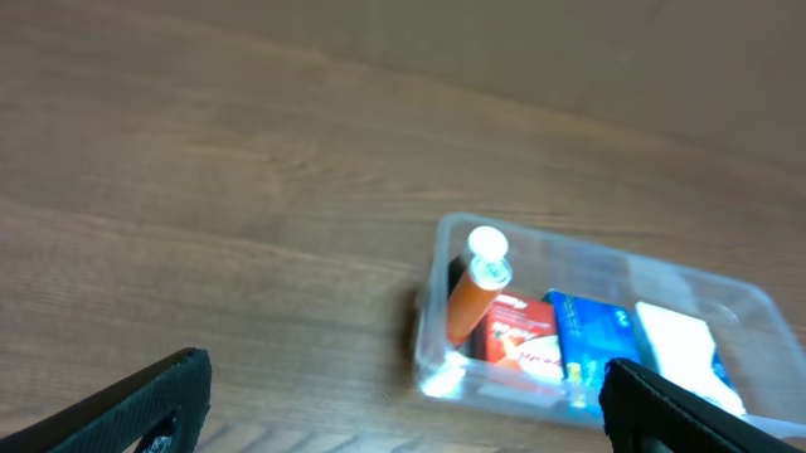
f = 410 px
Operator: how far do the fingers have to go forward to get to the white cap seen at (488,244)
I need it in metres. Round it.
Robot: The white cap seen at (488,244) lies ahead of the gripper tips, along the gripper axis, by 0.20 metres.
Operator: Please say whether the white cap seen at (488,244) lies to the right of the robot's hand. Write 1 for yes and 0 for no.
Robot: 1
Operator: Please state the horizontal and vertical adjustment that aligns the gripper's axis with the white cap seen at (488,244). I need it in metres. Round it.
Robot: The in-plane displacement from the gripper axis to the white cap seen at (488,244) amounts to 0.06 metres right and 0.07 metres down.
